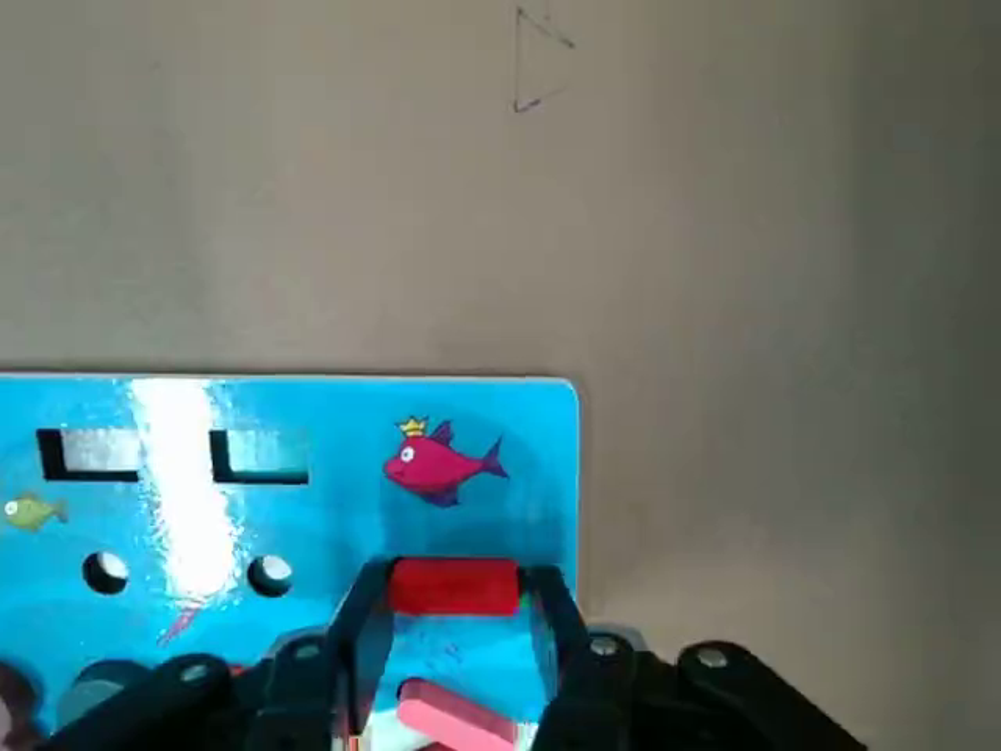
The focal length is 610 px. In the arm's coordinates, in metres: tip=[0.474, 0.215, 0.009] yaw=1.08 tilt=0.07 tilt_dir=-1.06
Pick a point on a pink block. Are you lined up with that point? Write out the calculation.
Pink block: at (432, 711)
Where the gripper would land: (469, 590)
Error right in the picture ≈ -0.011 m
Error up in the picture ≈ -0.035 m
Picture right, in the arm's axes = (cos(yaw), sin(yaw)) = (cos(1.08), sin(1.08)) = (0.471, 0.882)
Picture up, in the arm's axes = (-sin(yaw), cos(yaw)) = (-0.882, 0.471)
Move = error right * picture right + error up * picture up = -0.011 * (0.471, 0.882) + (-0.035) * (-0.882, 0.471) = (0.026, -0.026) m
Target = tip + move = (0.474, 0.215) + (0.026, -0.026) = (0.500, 0.189) m
Distance to move = sqrt(0.026^2 + (-0.026)^2) = 0.037 m
Lined up (within 0.02 m)? 0.037 >= 0.02, so no
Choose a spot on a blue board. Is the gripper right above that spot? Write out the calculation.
Blue board: at (255, 468)
Where the gripper would land: (469, 590)
Error right in the picture ≈ -0.056 m
Error up in the picture ≈ 0.030 m
Picture right, in the arm's axes = (cos(yaw), sin(yaw)) = (cos(1.08), sin(1.08)) = (0.471, 0.882)
Picture up, in the arm's axes = (-sin(yaw), cos(yaw)) = (-0.882, 0.471)
Move = error right * picture right + error up * picture up = -0.056 * (0.471, 0.882) + 0.030 * (-0.882, 0.471) = (-0.053, -0.035) m
Target = tip + move = (0.474, 0.215) + (-0.053, -0.035) = (0.421, 0.180) m
Distance to move = sqrt((-0.053)^2 + (-0.035)^2) = 0.064 m
Lined up (within 0.02 m)? 0.064 >= 0.02, so no
